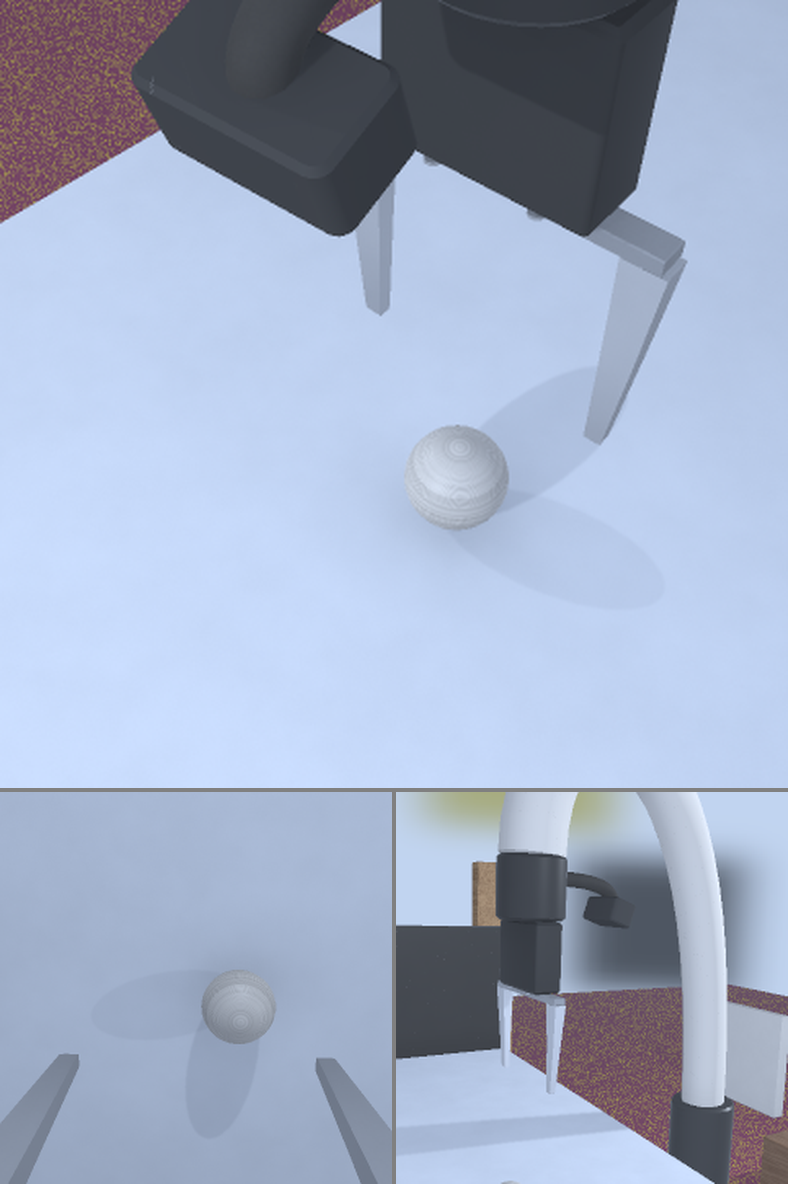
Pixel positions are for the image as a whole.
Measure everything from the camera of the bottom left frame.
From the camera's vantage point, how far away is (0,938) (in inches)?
11.23

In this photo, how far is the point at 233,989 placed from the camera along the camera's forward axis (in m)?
0.255

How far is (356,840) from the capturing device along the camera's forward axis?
0.846ft

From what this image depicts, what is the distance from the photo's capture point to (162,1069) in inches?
12.36

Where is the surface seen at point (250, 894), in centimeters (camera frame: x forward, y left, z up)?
(27.1, -3.1, 5.4)

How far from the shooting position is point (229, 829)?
258 mm

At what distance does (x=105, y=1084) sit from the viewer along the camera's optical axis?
0.319 metres

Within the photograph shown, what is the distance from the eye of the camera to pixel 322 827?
0.840ft

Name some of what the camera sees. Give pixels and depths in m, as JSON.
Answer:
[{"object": "ball", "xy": [238, 1006], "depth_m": 0.252}]

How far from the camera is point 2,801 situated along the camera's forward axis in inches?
10.14
